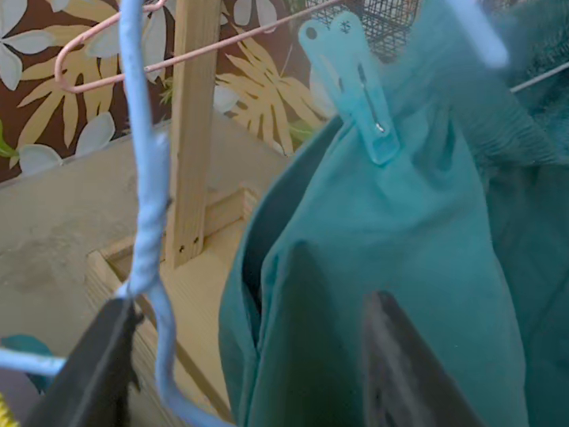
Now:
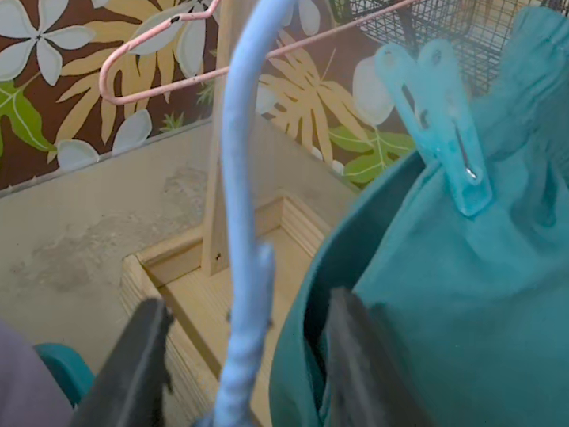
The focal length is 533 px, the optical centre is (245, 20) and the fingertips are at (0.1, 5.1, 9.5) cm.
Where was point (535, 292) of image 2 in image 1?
[432, 224]
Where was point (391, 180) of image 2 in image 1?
[317, 140]
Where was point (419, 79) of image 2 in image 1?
[333, 47]
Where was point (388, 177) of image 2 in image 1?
[315, 138]
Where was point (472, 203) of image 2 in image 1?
[381, 154]
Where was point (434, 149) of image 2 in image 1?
[349, 108]
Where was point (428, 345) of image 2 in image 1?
[344, 276]
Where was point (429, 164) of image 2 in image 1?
[345, 122]
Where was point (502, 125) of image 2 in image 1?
[408, 86]
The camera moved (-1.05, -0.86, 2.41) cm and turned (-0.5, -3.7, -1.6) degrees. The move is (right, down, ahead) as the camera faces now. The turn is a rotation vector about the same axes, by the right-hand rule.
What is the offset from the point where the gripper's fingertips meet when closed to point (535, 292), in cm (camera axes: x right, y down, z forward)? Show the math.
In image 1: (432, 224)
Lens distortion: small
Without the rotation = (432, 224) rotated by (0.5, 3.7, 1.6) degrees = (465, 229)
Shift in x = 465 − 535 = -70 px
Pixels from centre = 465 − 245 = 220 px
Depth = (focal length × move right − pixels from centre × move ahead) / shift = (533 × (-1.05) − 220 × 2.41) / (-70) = (-559.65 − 530.2) / (-70) = -1089.85 / (-70) = 15.6 cm
Right of the camera ≈ 8.5 cm
Down from the camera ≈ 7.4 cm
Offset = (right, down, depth) − fingertips = (8.5, 7.4, 15.6) − (0.1, 5.1, 9.5) = (8.4, 2.3, 6.1) cm
Between the fingers? no
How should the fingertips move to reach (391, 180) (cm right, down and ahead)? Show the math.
In image 1: (317, 140)
Lens distortion: small
Without the rotation = (317, 140) rotated by (0.5, 3.7, 1.6) degrees = (349, 139)
Shift in x = 349 − 391 = -42 px
Pixels from centre = 349 − 245 = 104 px
Depth = (focal length × move right − pixels from centre × move ahead) / shift = (533 × (-1.05) − 104 × 2.41) / (-42) = (-559.65 − 250.64) / (-42) = -810.29 / (-42) = 19.3 cm
Right of the camera ≈ 5.3 cm
Down from the camera ≈ 5.4 cm
Offset = (right, down, depth) − fingertips = (5.3, 5.4, 19.3) − (0.1, 5.1, 9.5) = (5.2, 0.3, 9.8) cm
Between the fingers? no
